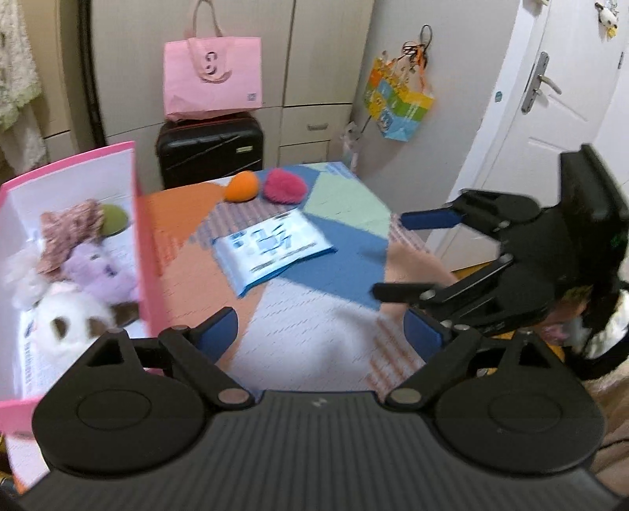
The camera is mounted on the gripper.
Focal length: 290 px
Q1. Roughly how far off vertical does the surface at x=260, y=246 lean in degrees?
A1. 86 deg

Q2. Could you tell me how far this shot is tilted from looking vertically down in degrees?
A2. 43 deg

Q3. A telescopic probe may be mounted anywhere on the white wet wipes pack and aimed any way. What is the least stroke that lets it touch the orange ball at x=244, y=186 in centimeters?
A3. 6 cm

